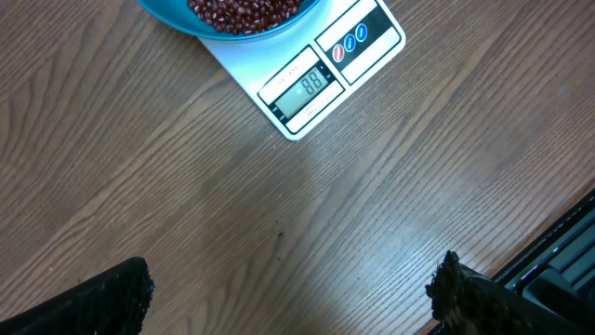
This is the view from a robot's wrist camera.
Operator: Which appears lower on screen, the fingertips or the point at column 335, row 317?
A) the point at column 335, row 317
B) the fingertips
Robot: A
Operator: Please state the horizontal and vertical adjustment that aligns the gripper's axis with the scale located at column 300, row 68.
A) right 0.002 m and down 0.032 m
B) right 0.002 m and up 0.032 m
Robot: B
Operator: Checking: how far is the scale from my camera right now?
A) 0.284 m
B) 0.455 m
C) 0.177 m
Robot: A
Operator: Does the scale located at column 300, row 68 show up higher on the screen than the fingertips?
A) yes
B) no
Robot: A
